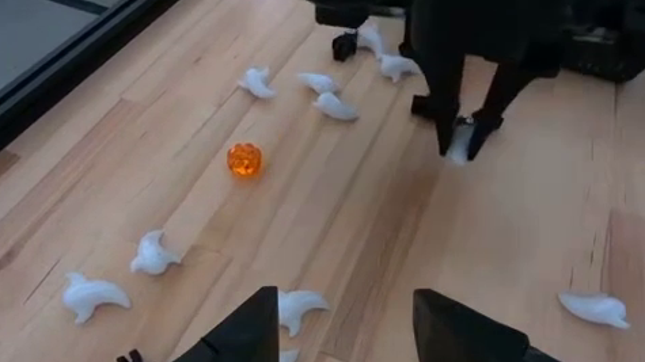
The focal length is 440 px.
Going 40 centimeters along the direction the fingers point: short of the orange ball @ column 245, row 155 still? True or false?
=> False.
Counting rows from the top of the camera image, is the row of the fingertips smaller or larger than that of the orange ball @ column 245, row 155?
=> The row number is larger for the fingertips.
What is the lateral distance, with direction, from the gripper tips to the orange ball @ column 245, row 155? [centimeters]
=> Around 6.2 centimeters left.
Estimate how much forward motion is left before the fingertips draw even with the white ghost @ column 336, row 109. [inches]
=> Something like 9.2 inches.
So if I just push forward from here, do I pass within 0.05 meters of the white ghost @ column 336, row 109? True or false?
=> True.
